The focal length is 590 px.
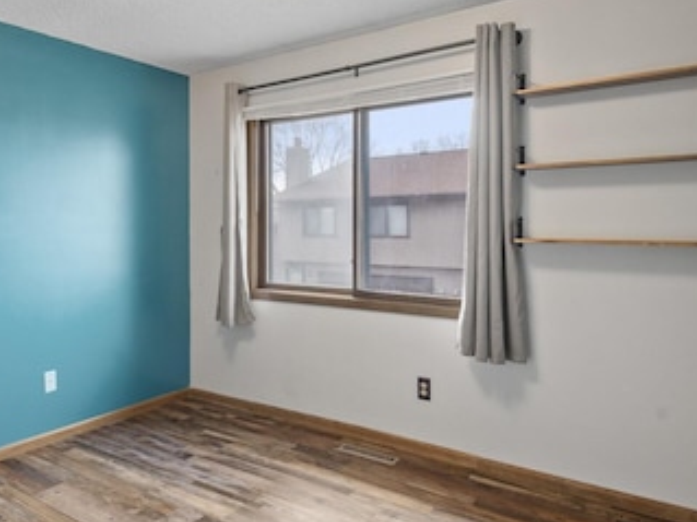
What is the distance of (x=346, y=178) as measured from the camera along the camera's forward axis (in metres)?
3.76

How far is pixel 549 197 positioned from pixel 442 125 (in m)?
0.76

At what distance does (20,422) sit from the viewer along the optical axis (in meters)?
3.07

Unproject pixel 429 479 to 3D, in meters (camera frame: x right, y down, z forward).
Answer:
(0.37, 1.07, 3.06)

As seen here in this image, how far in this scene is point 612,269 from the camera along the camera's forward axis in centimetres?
287

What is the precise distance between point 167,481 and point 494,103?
2430 millimetres

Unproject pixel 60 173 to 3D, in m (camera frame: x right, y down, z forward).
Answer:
(-1.70, -0.51, 3.25)

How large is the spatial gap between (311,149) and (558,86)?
1593 millimetres

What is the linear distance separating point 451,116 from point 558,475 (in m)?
1.88

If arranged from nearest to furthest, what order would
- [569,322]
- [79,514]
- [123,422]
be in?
[79,514], [569,322], [123,422]

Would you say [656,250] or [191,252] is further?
[191,252]

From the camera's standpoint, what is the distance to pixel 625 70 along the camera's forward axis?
2.80 m

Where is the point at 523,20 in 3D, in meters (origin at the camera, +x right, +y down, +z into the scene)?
(0.81, -1.16, 3.00)

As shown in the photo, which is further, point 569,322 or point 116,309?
point 116,309

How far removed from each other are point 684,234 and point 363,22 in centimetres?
185

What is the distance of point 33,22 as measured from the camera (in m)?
2.94

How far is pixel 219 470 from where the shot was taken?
301 centimetres

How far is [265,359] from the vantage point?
3931 mm

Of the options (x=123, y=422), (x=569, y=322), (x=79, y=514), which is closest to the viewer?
(x=79, y=514)

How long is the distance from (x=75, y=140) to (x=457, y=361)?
252 cm

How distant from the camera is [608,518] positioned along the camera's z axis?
2.76 meters

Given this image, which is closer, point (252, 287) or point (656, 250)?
point (656, 250)

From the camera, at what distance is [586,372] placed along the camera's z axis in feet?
9.65
